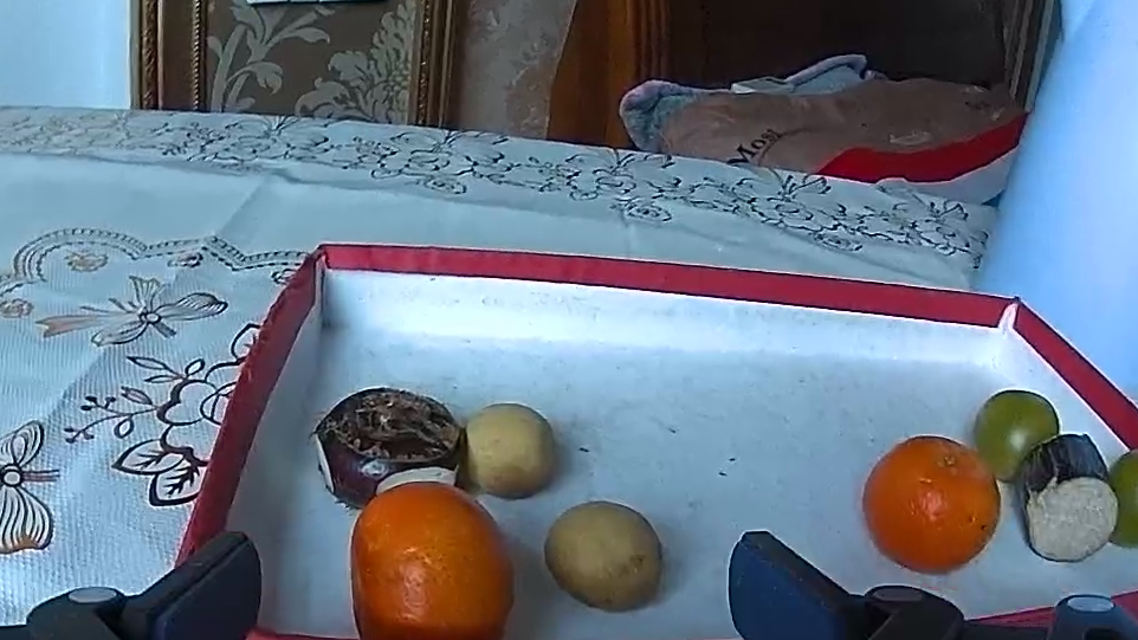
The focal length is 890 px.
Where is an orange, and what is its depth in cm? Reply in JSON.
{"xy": [430, 557], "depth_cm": 18.3}
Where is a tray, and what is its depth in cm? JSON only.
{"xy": [725, 402], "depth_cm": 32.7}
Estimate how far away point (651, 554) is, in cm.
22.1
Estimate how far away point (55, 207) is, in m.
0.44
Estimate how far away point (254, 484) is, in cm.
23.7
